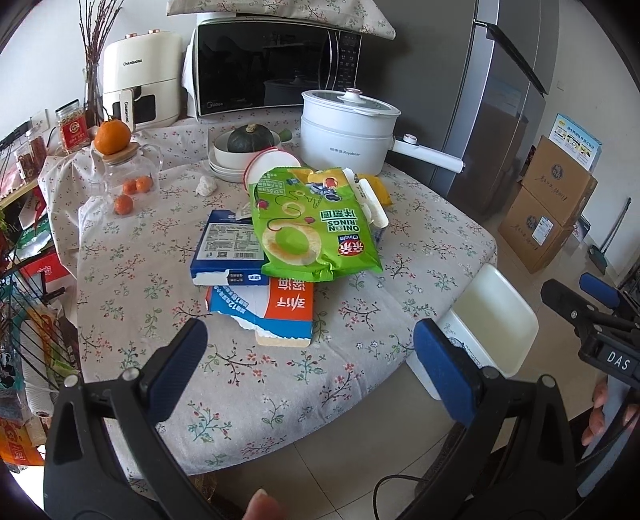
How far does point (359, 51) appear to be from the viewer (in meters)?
0.489

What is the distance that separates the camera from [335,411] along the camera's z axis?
236 mm

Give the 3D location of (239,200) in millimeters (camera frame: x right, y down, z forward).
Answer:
(-129, -97, 435)

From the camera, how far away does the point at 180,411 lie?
0.596 ft

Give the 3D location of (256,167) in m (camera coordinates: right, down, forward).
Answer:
(-0.097, -0.155, 0.422)

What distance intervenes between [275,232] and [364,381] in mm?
192

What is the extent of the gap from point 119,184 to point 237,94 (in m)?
0.327

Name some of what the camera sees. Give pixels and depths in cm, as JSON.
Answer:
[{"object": "squash", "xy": [248, 144], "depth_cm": 42.0}, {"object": "white bin", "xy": [492, 320], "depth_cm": 44.6}, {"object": "blue box", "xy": [227, 251], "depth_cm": 26.6}, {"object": "microwave", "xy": [276, 67], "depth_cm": 46.7}, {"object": "air fryer", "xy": [140, 80], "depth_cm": 36.6}, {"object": "torn blue-orange carton", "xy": [276, 312], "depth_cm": 26.2}]

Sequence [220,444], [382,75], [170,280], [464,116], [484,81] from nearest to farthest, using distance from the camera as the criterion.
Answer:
[220,444]
[170,280]
[484,81]
[464,116]
[382,75]

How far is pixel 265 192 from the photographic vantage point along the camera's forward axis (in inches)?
11.51

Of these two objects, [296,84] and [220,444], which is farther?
[296,84]

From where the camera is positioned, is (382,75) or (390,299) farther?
(382,75)

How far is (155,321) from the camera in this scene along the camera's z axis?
0.811 feet

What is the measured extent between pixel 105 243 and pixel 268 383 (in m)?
0.359

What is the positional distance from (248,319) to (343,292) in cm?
12.5

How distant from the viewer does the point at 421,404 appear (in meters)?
0.528

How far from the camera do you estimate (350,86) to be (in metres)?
0.565

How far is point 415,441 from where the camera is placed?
17.88 inches
